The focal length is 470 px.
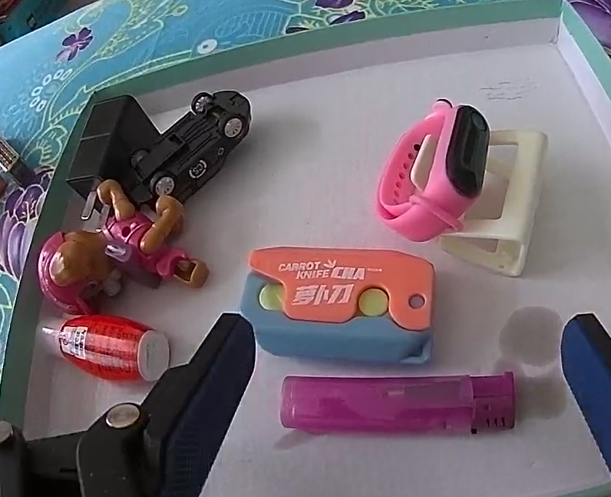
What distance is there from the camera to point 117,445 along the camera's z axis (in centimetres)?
7.3

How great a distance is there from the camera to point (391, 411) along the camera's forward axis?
0.150m

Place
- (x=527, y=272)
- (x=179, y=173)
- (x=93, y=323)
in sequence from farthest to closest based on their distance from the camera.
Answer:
(x=179, y=173)
(x=93, y=323)
(x=527, y=272)

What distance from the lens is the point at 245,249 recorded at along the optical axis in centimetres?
21.1

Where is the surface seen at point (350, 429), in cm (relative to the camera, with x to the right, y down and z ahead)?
(1.3, 6.3, 15.5)

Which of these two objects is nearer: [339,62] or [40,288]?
[40,288]

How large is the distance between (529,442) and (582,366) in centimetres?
6.5

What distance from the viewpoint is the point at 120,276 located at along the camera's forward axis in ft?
0.730

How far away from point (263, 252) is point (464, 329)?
81 millimetres

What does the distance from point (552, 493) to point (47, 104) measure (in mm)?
404

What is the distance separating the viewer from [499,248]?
15.5 cm

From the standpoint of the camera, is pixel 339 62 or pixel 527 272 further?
pixel 339 62

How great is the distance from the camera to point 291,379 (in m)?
0.167

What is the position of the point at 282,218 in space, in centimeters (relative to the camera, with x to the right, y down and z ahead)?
(-1.1, -1.3, 21.4)

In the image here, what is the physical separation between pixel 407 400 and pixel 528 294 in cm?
6.2

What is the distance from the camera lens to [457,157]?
5.84 inches

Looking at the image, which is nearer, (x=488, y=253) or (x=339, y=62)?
(x=488, y=253)

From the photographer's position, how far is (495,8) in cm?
21.3

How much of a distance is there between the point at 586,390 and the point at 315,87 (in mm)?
213

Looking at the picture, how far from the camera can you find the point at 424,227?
0.157 meters

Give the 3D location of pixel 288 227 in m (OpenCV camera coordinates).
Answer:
(-0.008, -0.009, 0.210)

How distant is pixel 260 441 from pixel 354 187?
4.60 inches

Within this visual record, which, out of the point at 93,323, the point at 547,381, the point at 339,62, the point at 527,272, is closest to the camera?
the point at 547,381
